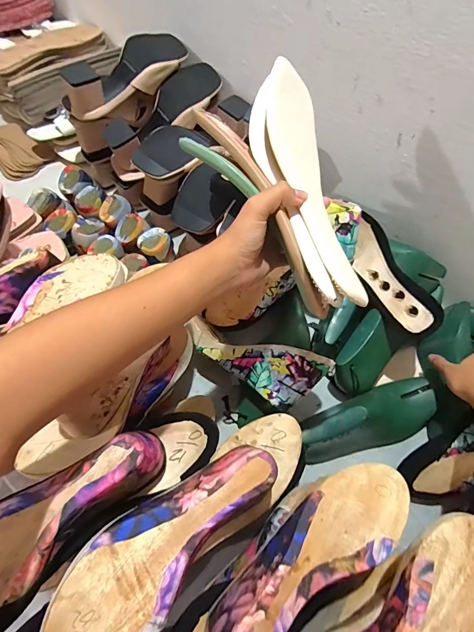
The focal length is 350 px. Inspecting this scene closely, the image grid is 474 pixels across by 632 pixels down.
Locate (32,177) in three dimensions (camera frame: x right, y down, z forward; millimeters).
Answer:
(-448, -304, 774)

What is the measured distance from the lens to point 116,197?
64.0 centimetres

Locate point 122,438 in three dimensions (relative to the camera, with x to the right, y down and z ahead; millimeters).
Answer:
(-107, 114, 330)

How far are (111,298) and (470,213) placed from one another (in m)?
0.497

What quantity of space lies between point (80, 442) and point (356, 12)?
61.1cm

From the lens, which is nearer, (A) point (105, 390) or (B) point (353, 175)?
(A) point (105, 390)

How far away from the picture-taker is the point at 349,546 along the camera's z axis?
0.983 feet

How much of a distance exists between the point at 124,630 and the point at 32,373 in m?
0.202

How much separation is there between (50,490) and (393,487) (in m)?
0.308

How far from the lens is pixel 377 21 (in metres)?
0.422

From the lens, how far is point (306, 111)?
1.163 ft

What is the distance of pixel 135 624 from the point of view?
0.259m

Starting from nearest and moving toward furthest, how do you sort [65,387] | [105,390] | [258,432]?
[65,387], [105,390], [258,432]

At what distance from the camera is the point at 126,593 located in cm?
26.7

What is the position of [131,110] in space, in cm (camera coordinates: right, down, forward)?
(-19.1, -37.0, 63.5)

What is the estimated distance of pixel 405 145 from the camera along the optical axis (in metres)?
0.499

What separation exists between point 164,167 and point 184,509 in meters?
0.496

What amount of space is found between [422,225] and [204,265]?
1.411 ft

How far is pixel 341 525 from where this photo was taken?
0.307 meters

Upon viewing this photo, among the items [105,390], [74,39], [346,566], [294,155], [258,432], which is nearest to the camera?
[346,566]

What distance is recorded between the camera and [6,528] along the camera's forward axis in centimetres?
29.0

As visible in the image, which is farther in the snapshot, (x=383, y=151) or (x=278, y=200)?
(x=383, y=151)

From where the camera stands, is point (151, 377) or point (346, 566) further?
point (151, 377)
